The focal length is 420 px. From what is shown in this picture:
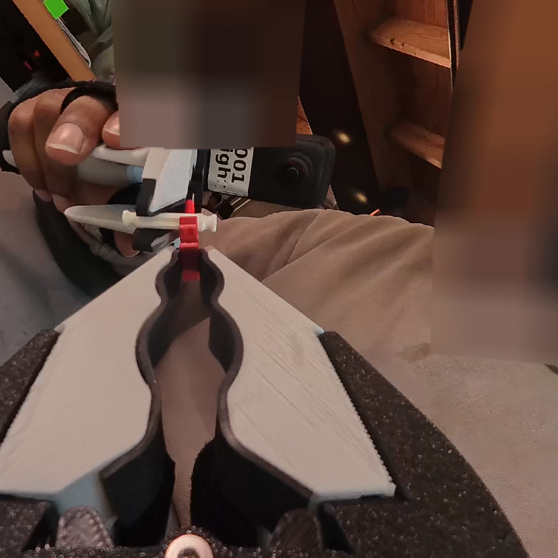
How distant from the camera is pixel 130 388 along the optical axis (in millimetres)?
76

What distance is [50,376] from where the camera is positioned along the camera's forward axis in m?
0.08

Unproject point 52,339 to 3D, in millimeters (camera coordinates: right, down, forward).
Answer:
(-51, 14, 85)

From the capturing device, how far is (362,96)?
190.89 inches

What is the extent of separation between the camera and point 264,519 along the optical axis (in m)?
0.07

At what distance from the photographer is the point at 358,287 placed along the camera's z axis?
14.57 inches

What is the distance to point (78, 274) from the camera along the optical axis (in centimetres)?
33.1

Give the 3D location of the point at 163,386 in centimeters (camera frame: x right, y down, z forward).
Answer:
(-9.7, 9.0, 32.8)

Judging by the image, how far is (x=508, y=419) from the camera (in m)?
0.29

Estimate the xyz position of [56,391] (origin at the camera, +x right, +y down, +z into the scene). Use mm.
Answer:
(-43, 22, 73)

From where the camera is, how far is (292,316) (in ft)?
0.34

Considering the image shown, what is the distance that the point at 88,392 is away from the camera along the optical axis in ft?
0.24

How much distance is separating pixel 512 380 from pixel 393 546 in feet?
0.91
